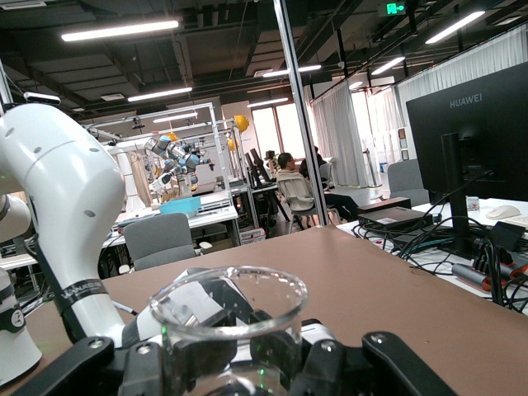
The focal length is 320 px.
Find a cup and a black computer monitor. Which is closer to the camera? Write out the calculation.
Cup: pixel (229, 319), depth ≈ 13.5 cm
Black computer monitor: pixel (484, 109), depth ≈ 78.7 cm
Compare the depths: 13.5 < 78.7
Closer to the camera: cup
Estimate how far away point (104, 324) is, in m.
0.35
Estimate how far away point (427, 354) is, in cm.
50.0
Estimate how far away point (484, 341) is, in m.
0.50
